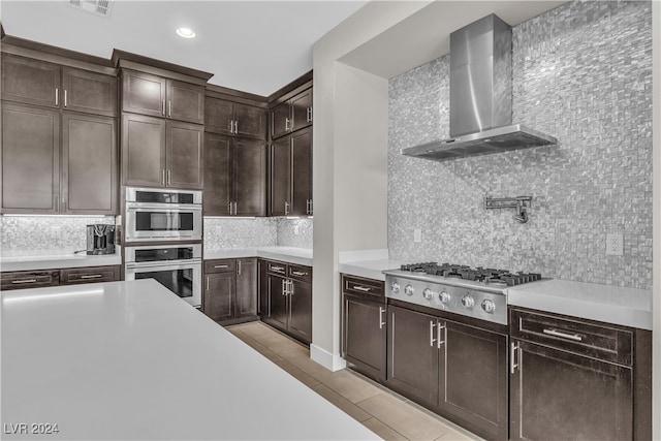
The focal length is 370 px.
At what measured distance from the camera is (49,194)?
3525 mm

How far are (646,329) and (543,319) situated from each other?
41cm

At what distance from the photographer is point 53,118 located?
3.55 m

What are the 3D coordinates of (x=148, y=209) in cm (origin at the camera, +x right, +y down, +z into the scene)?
(-190, -12, 382)

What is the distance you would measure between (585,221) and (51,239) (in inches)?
185

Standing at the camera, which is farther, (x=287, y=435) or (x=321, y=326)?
(x=321, y=326)

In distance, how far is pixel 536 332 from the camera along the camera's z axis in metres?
1.93

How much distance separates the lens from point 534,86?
2.53 m

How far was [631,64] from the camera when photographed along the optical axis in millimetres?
2084

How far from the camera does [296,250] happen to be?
470 centimetres

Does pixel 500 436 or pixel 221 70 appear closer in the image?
pixel 500 436

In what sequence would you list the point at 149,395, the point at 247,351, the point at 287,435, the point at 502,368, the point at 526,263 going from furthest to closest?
the point at 526,263 → the point at 502,368 → the point at 247,351 → the point at 149,395 → the point at 287,435

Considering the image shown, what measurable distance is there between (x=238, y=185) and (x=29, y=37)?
2408mm

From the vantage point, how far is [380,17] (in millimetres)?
2750

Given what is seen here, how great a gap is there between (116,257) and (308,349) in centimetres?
212

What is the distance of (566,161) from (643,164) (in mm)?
394

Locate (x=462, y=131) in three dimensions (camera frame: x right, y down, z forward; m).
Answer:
(0.95, -0.64, 2.65)

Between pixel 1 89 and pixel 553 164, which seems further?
pixel 1 89

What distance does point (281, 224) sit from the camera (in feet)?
17.4

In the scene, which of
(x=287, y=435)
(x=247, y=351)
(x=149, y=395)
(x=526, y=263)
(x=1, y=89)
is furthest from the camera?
(x=1, y=89)

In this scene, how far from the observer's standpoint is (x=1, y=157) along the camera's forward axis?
130 inches

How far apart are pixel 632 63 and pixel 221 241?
4456 millimetres

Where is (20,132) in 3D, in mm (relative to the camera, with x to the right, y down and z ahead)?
(-2887, -816, 3406)
